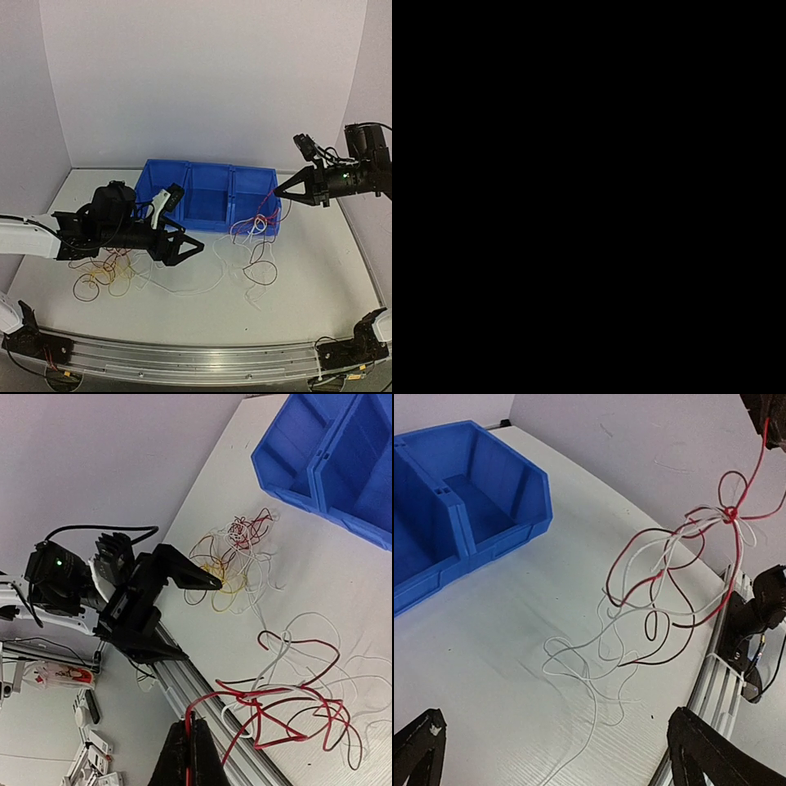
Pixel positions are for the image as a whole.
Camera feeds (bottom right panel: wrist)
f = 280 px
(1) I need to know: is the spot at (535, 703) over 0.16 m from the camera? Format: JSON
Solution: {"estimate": true}
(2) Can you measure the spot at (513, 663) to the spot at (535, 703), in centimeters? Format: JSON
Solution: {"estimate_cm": 5.5}
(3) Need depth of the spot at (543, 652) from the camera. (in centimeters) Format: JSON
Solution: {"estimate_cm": 33.8}
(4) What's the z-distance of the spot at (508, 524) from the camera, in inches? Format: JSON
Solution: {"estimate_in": 17.1}
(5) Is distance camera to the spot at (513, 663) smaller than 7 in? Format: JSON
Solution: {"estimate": false}
